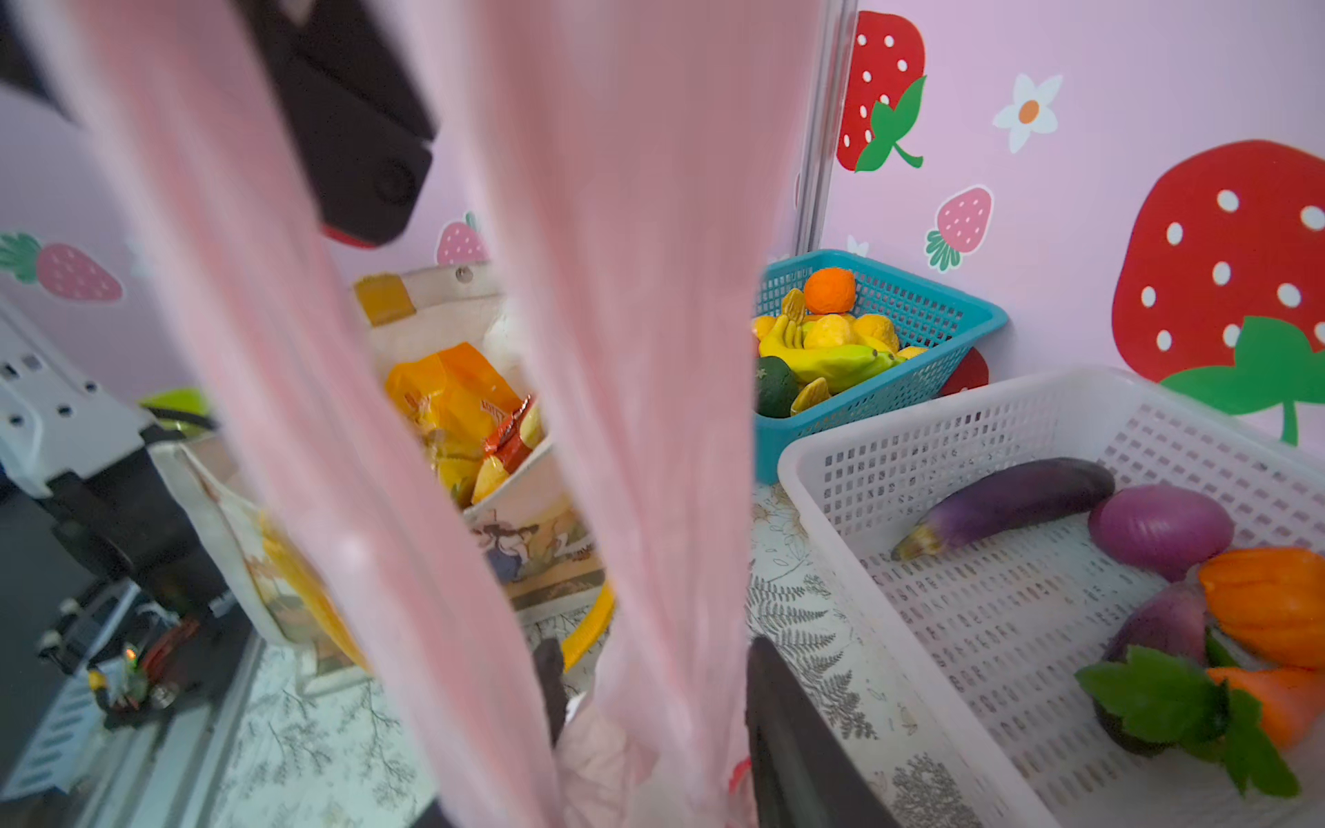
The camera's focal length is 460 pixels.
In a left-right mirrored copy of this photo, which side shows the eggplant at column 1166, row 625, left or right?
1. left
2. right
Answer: 1
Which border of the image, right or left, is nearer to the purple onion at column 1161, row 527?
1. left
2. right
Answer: 2
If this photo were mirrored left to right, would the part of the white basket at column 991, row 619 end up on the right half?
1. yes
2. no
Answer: 2
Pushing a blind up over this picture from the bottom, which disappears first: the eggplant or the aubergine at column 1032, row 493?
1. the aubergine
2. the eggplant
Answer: 2
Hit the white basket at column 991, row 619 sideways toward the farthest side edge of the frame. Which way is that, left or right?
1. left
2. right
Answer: 1
